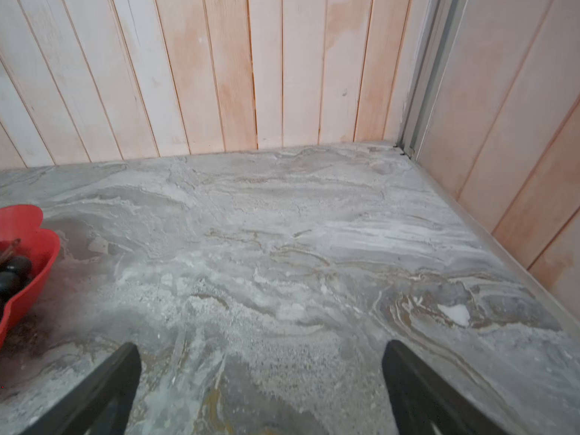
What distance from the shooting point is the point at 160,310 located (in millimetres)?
209

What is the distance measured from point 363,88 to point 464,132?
167 mm

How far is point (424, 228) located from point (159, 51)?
1.500ft

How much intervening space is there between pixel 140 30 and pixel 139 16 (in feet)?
0.054

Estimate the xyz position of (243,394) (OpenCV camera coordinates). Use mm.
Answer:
(-32, 111, 168)

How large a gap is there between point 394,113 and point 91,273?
51.7cm

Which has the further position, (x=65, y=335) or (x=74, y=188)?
(x=74, y=188)

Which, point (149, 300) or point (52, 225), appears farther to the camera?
point (52, 225)

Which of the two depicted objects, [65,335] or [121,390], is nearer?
[121,390]

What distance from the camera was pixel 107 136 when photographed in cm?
44.5

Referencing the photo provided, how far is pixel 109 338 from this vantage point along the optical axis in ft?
0.618

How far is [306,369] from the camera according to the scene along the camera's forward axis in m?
0.182

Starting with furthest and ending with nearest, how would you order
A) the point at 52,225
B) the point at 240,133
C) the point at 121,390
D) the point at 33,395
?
the point at 240,133 > the point at 52,225 > the point at 33,395 > the point at 121,390

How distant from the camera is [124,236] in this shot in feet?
0.915

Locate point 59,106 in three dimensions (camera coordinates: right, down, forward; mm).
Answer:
(-423, -192, 406)

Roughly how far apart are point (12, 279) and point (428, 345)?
1.027 ft

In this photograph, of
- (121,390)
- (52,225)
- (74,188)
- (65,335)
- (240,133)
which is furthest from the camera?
(240,133)

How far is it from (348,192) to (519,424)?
0.772 feet

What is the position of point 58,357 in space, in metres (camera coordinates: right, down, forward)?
(-0.180, 0.103, 0.175)

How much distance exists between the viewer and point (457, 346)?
199 mm

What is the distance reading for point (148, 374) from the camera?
0.565 ft

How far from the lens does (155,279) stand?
234 millimetres

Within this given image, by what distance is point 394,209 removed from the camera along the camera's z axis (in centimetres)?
31.7
